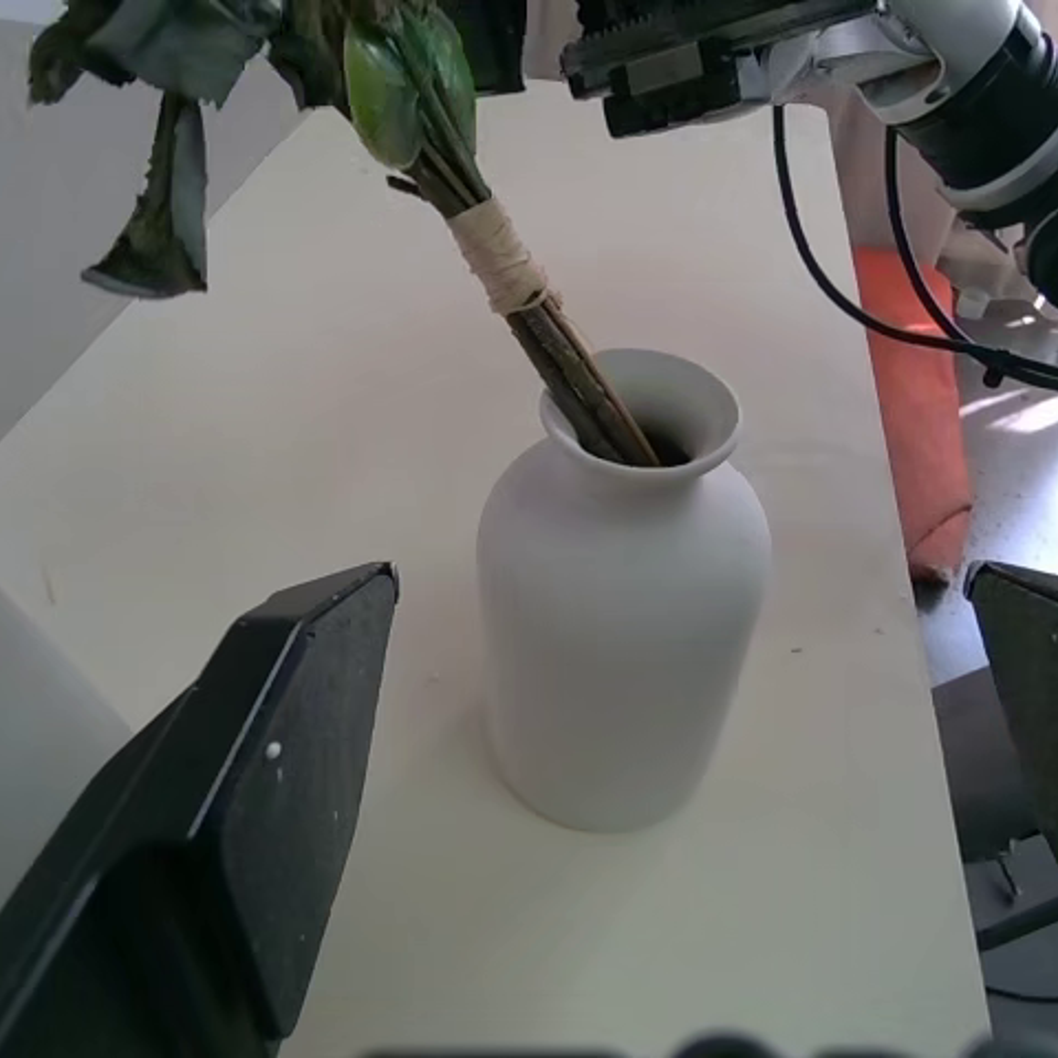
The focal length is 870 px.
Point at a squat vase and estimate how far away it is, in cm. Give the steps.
Position in the image: (620, 629)
Opposite edges: (479, 590), (763, 590)
Size in pixels = 763 - 479 = 284 px
True size ≈ 7.1 cm
Distance from the camera = focal length × true size / size in pixels = 870 × 7.1 / 284 = 21.8 cm
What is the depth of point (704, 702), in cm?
23.2
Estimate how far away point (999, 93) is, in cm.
29.9
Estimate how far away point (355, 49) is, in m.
0.142
